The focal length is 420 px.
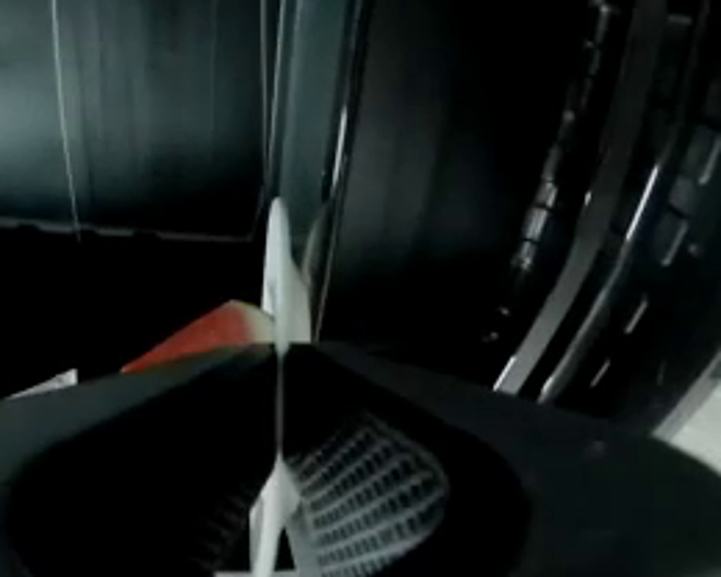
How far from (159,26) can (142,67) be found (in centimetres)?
4.1

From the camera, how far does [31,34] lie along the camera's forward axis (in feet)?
0.798

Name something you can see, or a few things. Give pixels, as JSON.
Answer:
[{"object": "wedge", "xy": [195, 337]}]

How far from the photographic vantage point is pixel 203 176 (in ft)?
1.243

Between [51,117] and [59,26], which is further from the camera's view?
[51,117]

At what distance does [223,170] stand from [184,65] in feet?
0.364

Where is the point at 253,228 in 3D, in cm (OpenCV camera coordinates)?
(-11.2, -5.9, 43.4)

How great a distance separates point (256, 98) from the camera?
0.337 m

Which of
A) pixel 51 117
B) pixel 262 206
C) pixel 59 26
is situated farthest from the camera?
pixel 262 206

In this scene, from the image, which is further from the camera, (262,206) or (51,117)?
(262,206)

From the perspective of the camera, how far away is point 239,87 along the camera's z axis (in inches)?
12.82

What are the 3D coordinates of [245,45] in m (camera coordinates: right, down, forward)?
(-0.094, -0.200, 0.301)

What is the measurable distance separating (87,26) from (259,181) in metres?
0.219

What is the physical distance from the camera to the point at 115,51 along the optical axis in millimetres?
275

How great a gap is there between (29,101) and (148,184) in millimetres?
142

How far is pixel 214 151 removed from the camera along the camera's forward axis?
363 mm

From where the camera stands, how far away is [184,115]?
33.1cm

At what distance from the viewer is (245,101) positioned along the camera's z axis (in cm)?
33.6
